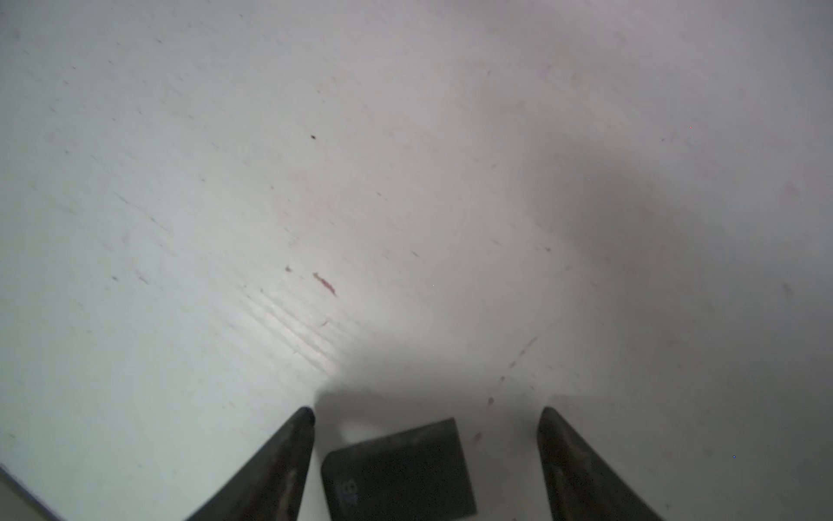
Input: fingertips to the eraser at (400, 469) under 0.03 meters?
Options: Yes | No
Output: Yes
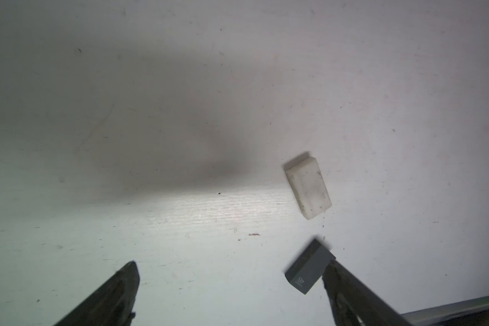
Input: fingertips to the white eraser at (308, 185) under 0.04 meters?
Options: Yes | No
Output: No
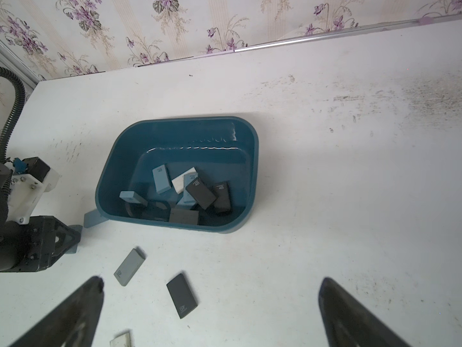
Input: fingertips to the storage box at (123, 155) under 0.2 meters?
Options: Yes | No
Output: No
